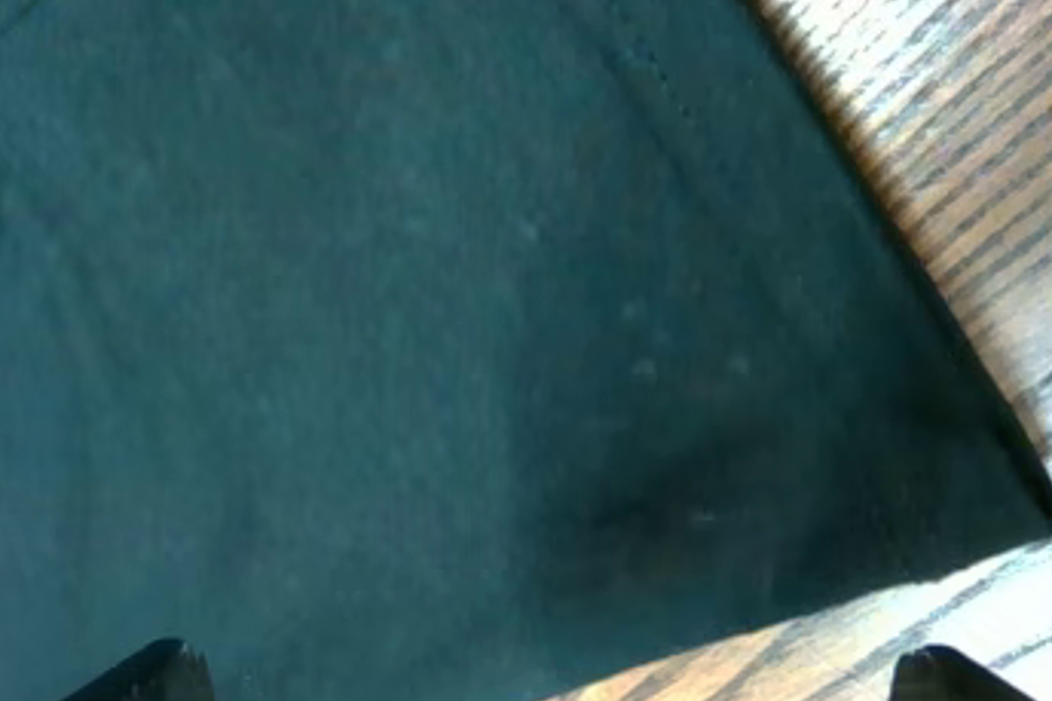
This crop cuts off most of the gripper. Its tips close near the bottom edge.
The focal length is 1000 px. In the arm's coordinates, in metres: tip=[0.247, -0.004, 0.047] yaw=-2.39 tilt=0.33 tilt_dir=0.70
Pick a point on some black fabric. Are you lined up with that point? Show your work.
Black fabric: pixel (246, 270)
Where the gripper would land: (675, 426)
Error right in the image ≈ -0.071 m
Error up in the image ≈ 0.015 m
Image right, in the arm's axes = (cos(yaw), sin(yaw)) = (cos(-2.39), sin(-2.39)) = (-0.731, -0.683)
Image up, in the arm's axes = (-sin(yaw), cos(yaw)) = (0.683, -0.731)
Move = error right × image right + error up × image up = -0.071 × (-0.731, -0.683) + 0.015 × (0.683, -0.731) = (0.062, 0.038) m
Target = tip + move = (0.247, -0.004) + (0.062, 0.038) = (0.309, 0.034) m
Length of the move = √(0.062² + 0.038²) = 0.073 m
Lined up (within 0.02 m)? 0.073 ≥ 0.02, so no
